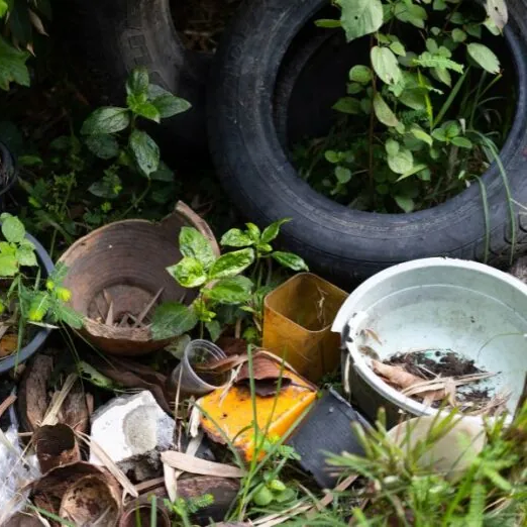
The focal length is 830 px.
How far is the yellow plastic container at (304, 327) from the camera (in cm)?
223.0
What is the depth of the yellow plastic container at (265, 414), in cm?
204.5
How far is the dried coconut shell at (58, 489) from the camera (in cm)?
194.6
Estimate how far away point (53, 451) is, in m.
2.02
